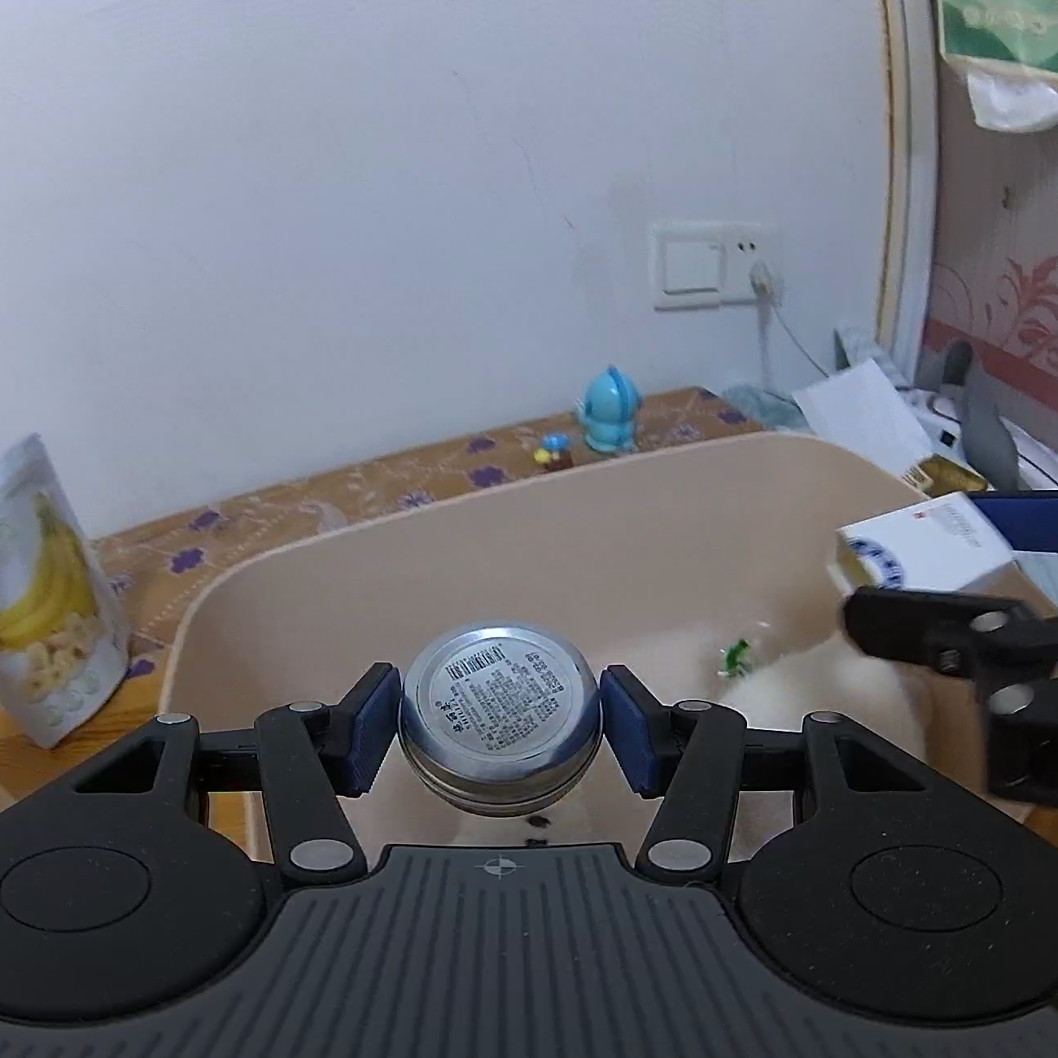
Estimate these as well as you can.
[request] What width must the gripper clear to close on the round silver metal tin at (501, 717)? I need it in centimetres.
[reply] 4.4 centimetres
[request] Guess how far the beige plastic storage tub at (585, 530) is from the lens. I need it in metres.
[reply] 0.263 metres
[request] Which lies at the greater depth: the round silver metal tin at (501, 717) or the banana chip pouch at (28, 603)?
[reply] the banana chip pouch
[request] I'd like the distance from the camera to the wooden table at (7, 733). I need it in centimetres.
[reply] 28.4 centimetres
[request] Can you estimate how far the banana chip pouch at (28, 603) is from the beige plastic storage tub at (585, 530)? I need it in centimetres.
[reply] 30.5 centimetres
